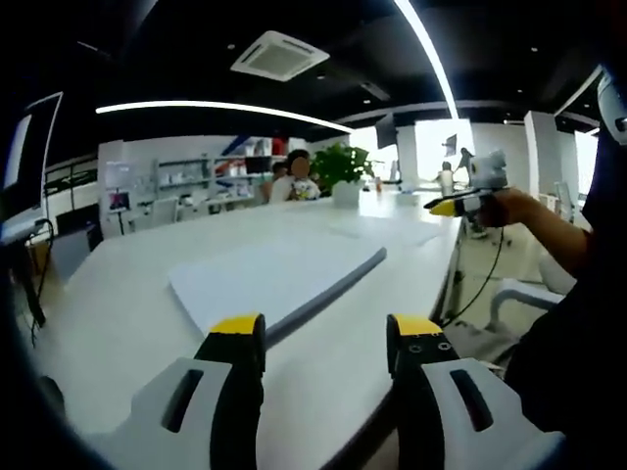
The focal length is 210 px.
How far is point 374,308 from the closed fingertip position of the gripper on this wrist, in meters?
0.10

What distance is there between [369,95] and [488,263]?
13.861 ft

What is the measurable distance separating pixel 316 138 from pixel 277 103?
9.056ft

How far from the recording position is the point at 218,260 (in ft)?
1.05

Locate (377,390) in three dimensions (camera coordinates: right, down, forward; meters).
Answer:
(0.036, 0.107, 0.104)

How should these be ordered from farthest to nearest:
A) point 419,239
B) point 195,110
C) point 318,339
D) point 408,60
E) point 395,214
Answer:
point 195,110 → point 408,60 → point 395,214 → point 419,239 → point 318,339

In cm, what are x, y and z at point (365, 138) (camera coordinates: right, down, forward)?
(124.2, -267.4, 562.0)

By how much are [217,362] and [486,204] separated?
424 mm

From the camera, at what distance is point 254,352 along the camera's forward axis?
0.08 meters

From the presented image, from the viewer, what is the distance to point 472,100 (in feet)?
10.93

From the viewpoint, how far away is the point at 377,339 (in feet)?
0.51

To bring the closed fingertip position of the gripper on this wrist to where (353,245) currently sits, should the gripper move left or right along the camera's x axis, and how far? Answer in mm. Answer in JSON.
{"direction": "right", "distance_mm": 54}

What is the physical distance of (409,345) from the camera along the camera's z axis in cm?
7.6

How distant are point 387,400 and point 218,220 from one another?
3.129ft

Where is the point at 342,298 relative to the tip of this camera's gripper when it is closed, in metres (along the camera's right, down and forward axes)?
(0.024, 0.028, 0.103)

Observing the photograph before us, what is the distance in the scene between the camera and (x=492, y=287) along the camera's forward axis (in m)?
1.44

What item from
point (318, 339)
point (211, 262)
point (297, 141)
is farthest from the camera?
point (297, 141)

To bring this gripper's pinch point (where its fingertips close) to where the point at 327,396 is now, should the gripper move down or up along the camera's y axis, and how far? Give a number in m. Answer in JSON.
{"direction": "down", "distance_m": 0.058}

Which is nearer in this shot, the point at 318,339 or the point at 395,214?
the point at 318,339

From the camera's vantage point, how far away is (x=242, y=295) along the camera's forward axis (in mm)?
210

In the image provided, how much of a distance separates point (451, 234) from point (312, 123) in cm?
631.7

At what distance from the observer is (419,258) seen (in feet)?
1.06

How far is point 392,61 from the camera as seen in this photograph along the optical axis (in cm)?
248.8

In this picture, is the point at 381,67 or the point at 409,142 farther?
the point at 409,142

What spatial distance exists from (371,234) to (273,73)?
2.86 meters

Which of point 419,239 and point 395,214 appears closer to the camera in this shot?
point 419,239

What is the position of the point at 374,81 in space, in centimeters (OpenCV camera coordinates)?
(102.6, -296.7, 331.3)
